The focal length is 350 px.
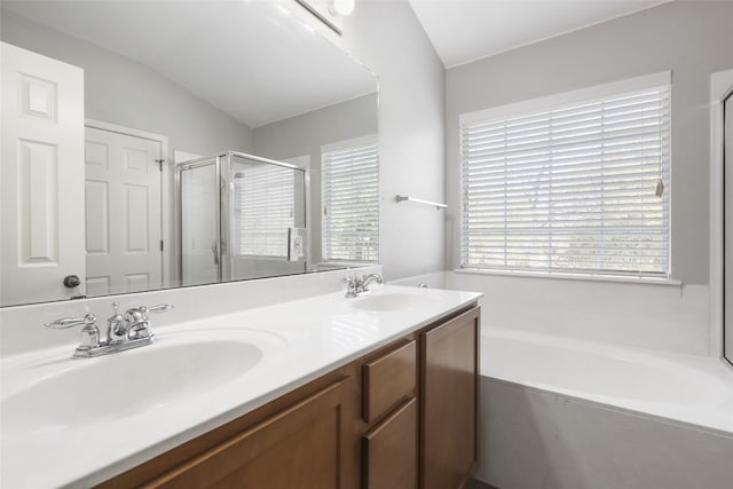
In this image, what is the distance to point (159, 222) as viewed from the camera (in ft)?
3.26

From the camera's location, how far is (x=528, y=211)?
96.9 inches

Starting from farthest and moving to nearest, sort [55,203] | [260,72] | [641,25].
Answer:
[641,25], [260,72], [55,203]

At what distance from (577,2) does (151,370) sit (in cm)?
283

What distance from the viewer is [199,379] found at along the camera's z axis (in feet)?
2.75

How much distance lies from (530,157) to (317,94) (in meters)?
1.63

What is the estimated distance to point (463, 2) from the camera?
7.36ft

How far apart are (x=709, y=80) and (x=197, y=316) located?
2.78 meters

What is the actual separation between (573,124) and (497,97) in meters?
0.56

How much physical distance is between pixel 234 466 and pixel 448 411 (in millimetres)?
944

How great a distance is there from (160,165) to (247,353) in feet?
1.97

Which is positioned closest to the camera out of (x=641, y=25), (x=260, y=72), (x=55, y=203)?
(x=55, y=203)

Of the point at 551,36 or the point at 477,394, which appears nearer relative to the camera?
the point at 477,394

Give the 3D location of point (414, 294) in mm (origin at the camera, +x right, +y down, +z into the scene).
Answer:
(223, 237, 1634)

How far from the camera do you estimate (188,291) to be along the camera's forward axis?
3.42 feet

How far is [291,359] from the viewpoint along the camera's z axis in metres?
0.74

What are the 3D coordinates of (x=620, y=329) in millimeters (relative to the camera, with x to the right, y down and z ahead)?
(1570, 524, 2150)

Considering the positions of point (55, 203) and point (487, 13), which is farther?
point (487, 13)

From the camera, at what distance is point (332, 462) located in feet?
2.43

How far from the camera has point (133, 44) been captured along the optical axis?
952 mm

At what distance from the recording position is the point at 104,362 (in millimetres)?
714

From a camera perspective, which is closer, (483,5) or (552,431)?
(552,431)

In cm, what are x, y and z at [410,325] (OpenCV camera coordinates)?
(13, 24, 103)
